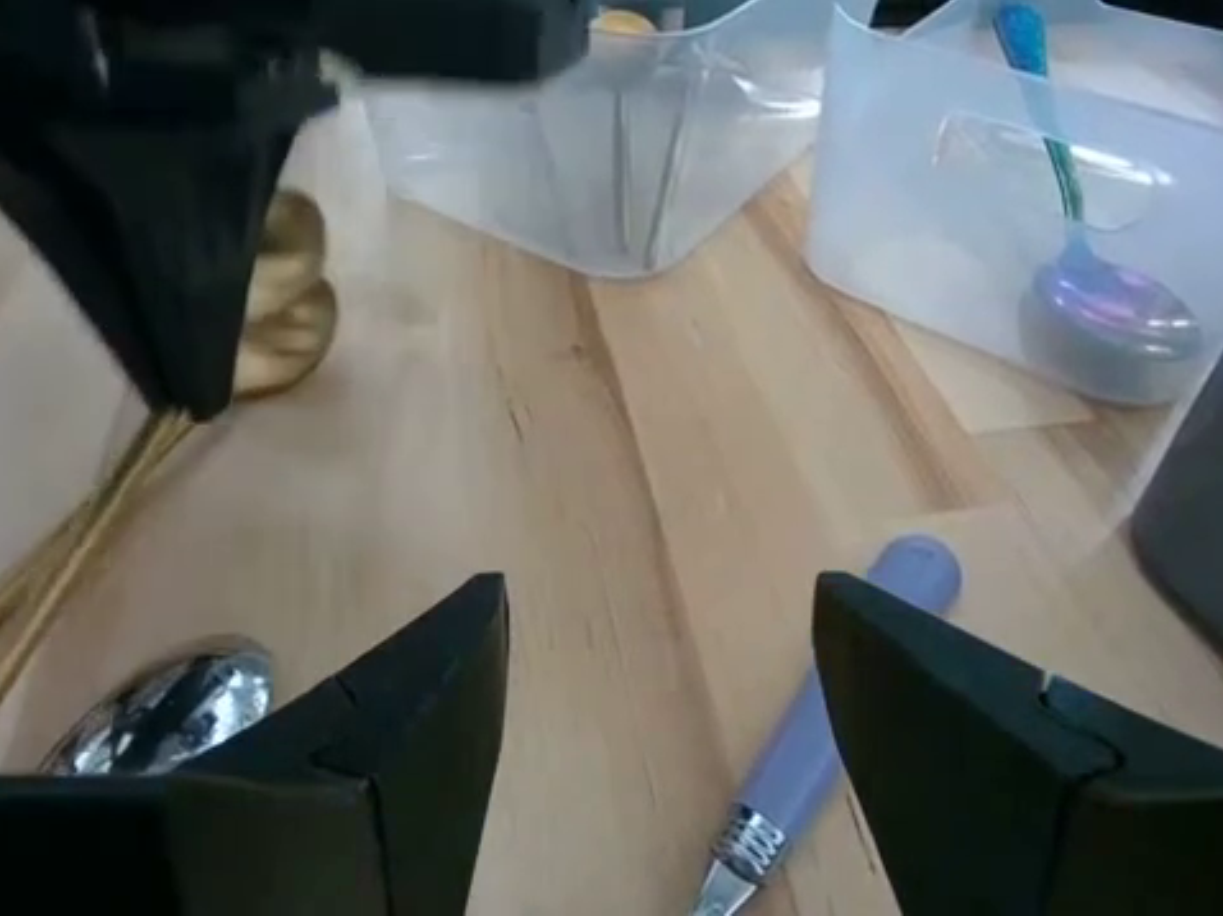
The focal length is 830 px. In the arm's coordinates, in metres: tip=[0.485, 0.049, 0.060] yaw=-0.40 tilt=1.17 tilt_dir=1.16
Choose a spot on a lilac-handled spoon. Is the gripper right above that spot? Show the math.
Lilac-handled spoon: pixel (809, 748)
Going straight down, the gripper lands at: (641, 818)
Error right in the picture: about 0.032 m
Error up in the picture: about 0.011 m
Picture right, in the arm's axes = (cos(yaw), sin(yaw)) = (cos(-0.40), sin(-0.40)) = (0.921, -0.389)
Picture up, in the arm's axes = (-sin(yaw), cos(yaw)) = (0.389, 0.921)
Move = error right * picture right + error up * picture up = 0.032 * (0.921, -0.389) + 0.011 * (0.389, 0.921) = (0.034, -0.002) m
New position = tip + move = (0.485, 0.049) + (0.034, -0.002) = (0.519, 0.047) m
Length of the move = sqrt(0.034^2 + (-0.002)^2) = 0.034 m
Lined up (within 0.02 m)? 0.034 >= 0.02, so no
